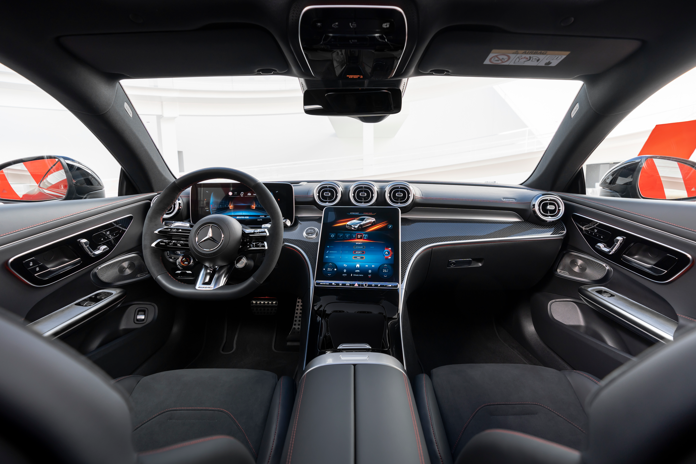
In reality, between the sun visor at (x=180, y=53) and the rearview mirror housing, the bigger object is the sun visor.
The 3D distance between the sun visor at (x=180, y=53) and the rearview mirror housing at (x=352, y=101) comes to 384 mm.
